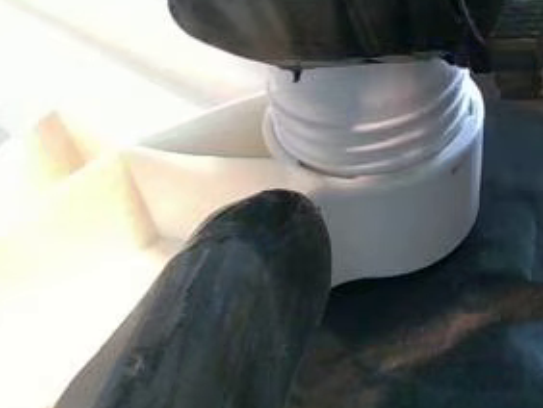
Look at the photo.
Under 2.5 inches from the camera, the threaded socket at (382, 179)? no
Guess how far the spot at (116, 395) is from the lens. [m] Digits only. 0.066
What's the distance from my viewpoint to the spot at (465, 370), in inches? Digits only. 6.1
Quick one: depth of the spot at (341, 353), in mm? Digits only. 166
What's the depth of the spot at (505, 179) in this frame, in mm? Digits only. 188
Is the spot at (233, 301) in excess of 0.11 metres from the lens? no
